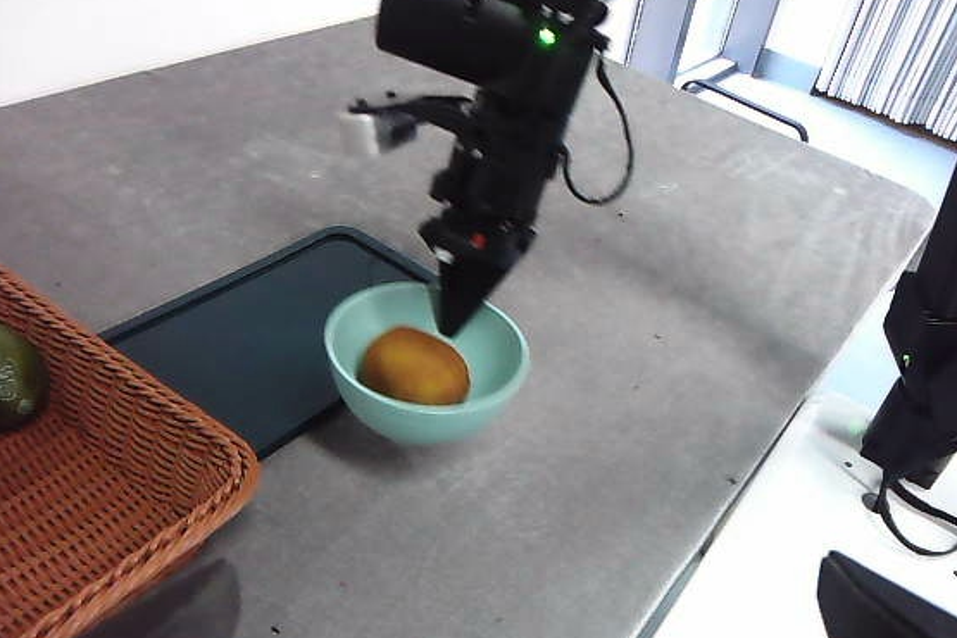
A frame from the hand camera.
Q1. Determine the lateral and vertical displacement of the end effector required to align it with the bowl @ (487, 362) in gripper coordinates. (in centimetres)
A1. 3.2cm to the left; 10.3cm down

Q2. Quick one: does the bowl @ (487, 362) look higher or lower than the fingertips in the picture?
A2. higher

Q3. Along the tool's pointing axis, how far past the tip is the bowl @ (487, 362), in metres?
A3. 0.414m

